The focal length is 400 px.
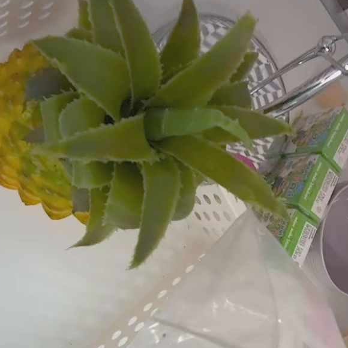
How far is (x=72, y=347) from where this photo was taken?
0.33 meters

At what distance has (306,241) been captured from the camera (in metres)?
0.33

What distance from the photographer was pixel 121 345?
0.30m

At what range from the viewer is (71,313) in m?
0.33

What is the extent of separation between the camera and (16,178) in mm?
276

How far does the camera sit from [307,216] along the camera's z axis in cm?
33.5

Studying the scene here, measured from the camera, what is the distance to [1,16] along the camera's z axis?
29.1 cm

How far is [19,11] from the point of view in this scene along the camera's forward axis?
29.7 cm
